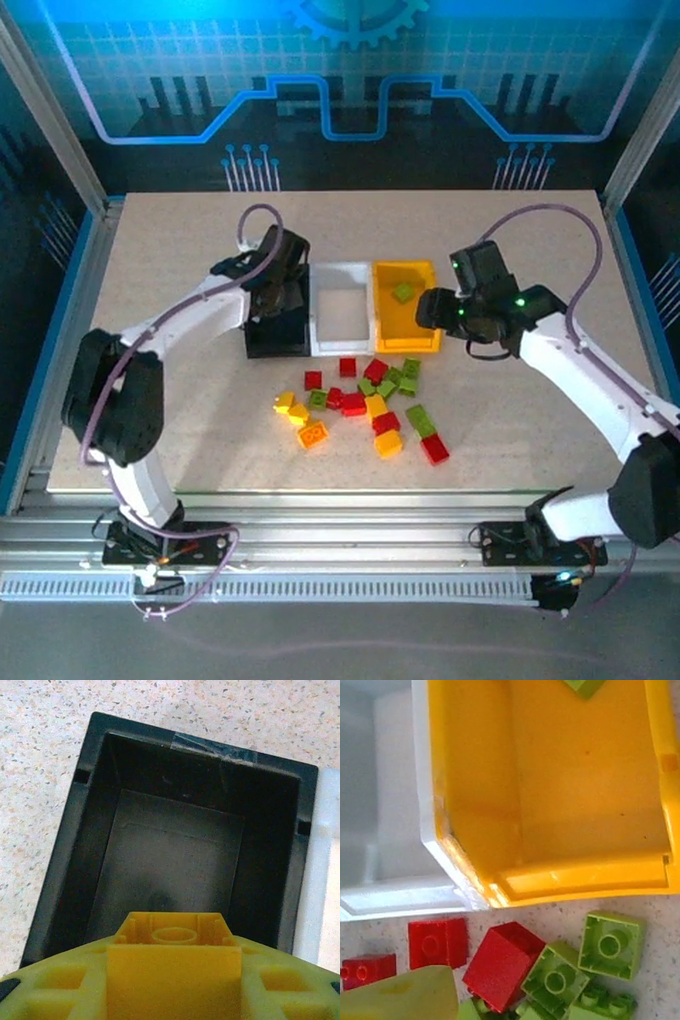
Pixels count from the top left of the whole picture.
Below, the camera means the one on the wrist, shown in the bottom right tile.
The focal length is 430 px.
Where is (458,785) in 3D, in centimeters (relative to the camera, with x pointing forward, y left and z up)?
(22.6, 2.6, 3.3)

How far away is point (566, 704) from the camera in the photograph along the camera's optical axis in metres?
0.270

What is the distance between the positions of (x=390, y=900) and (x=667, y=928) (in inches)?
6.74

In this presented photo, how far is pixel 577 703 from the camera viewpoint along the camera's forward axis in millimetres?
267

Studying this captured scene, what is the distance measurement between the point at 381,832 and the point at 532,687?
0.156 m

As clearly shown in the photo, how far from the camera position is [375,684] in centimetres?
33.0

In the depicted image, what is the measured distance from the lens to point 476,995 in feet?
0.888

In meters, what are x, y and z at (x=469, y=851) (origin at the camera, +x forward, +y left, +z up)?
(0.227, 0.020, 0.000)

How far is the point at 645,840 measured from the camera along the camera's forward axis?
24.5cm

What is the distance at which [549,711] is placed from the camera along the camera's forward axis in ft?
0.905

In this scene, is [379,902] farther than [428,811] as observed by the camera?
Yes

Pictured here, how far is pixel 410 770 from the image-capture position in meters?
0.332

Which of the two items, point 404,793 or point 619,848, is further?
point 404,793

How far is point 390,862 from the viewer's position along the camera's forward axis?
1.100 feet

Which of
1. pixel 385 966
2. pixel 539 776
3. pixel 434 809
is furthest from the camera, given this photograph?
pixel 385 966

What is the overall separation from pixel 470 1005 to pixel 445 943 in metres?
0.043

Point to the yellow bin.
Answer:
(590, 878)

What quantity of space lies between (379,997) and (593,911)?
7.16 inches
